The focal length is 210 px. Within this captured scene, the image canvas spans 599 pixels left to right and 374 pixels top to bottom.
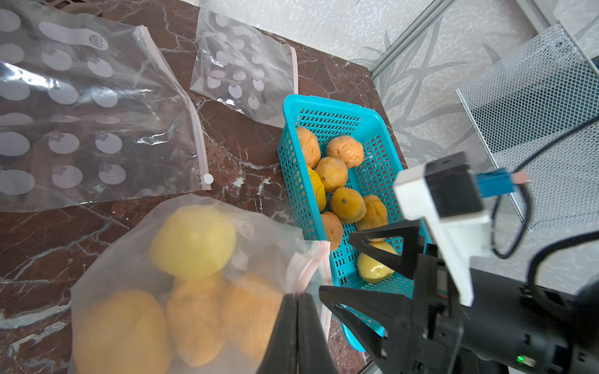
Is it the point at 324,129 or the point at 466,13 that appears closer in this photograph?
the point at 324,129

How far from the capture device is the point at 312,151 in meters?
0.381

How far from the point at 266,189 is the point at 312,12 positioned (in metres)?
0.474

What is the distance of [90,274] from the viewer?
8.60 inches

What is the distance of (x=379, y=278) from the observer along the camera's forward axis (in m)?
0.389

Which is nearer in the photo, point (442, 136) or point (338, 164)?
point (338, 164)

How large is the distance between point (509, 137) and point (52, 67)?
78.6cm

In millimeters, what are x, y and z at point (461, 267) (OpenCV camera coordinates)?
(106, 50, 136)

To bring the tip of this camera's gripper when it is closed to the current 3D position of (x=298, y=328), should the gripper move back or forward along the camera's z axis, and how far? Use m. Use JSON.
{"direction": "back", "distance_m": 0.021}

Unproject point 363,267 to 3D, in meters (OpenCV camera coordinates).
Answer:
(0.124, 0.143, 0.394)

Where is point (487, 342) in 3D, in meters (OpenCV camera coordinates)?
(0.128, 0.100, 0.142)

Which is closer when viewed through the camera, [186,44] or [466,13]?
[186,44]

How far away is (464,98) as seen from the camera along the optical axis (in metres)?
0.508

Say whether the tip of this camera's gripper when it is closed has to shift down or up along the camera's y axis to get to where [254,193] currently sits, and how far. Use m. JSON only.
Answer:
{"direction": "up", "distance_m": 0.038}

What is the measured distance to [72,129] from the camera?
250mm

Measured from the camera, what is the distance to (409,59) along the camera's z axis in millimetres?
712

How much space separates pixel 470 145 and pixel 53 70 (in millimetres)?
865

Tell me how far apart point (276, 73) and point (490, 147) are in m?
0.512

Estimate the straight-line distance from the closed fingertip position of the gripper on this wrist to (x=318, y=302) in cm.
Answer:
12.2

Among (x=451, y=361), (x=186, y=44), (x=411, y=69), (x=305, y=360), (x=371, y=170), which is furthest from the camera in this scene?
(x=411, y=69)

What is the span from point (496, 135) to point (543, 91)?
4.03 inches

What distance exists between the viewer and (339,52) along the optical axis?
689mm

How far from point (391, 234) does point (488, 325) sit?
98mm

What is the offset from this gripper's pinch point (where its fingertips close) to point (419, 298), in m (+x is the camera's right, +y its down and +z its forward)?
(0.083, 0.022, 0.049)

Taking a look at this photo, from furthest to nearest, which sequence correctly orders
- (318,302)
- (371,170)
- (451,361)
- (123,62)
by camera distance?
(371,170) > (123,62) > (318,302) > (451,361)

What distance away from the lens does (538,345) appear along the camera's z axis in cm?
12.9

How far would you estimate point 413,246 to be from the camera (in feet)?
0.723
